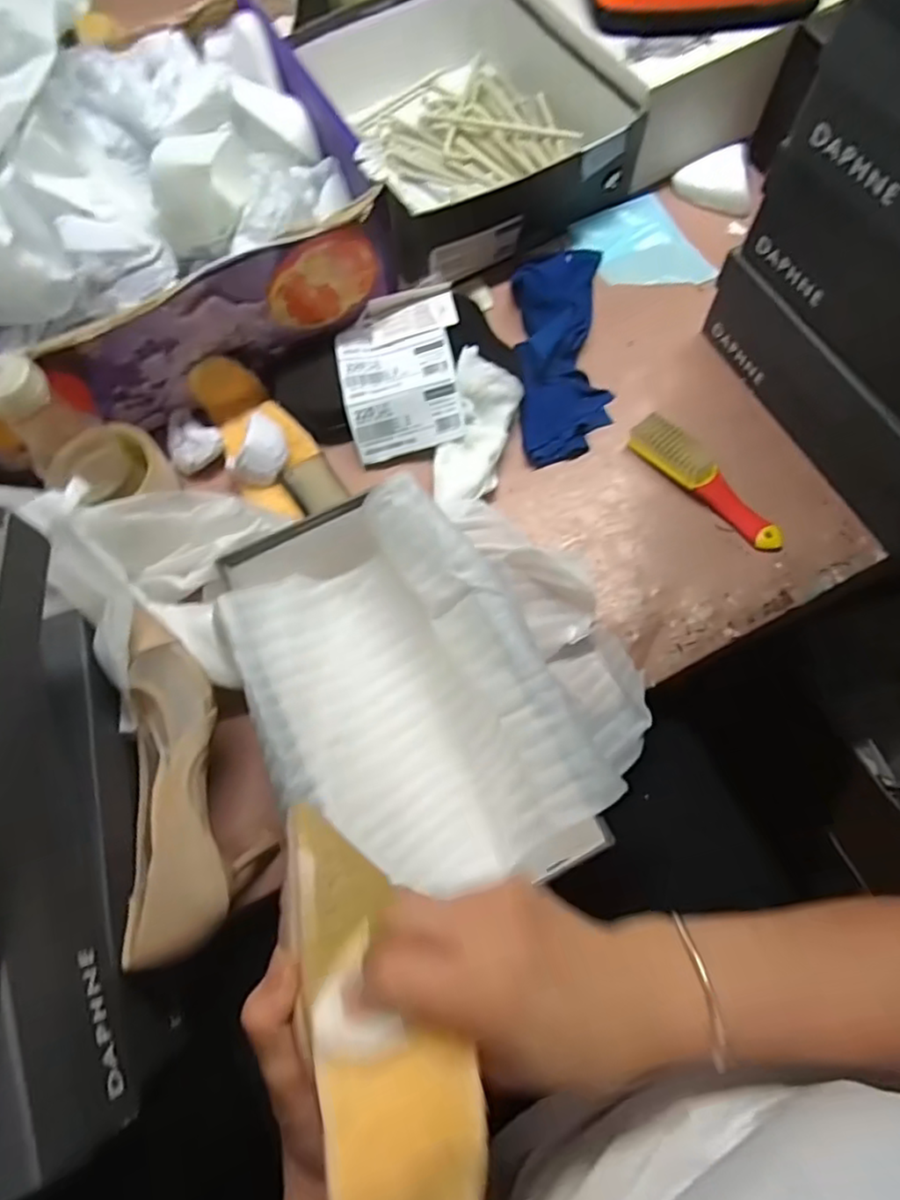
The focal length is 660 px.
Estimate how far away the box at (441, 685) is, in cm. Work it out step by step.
Edge pixels: (336, 520), (543, 881)
Physical span parallel to the image plane ≈ 29.7 cm
Span in the image = √((543 - 336)² + (881 - 520)²) = 416 px
Distance from the camera = focal length · physical span / span in the image = 660 · 29.7 / 416 = 47.1 cm
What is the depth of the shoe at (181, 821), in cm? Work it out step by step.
Edge pixels: (142, 607), (135, 973)
Physical span parallel to the image plane ≈ 25.2 cm
Span in the image = √((142 - 135)² + (973 - 607)²) = 366 px
Distance from the camera = focal length · physical span / span in the image = 660 · 25.2 / 366 = 45.4 cm
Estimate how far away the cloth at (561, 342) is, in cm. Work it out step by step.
Edge pixels: (557, 252), (570, 459)
Physical span parallel to the image plane ≈ 19.6 cm
Span in the image = √((570 - 557)² + (459 - 252)²) = 207 px
Distance from the camera = focal length · physical span / span in the image = 660 · 19.6 / 207 = 62.5 cm
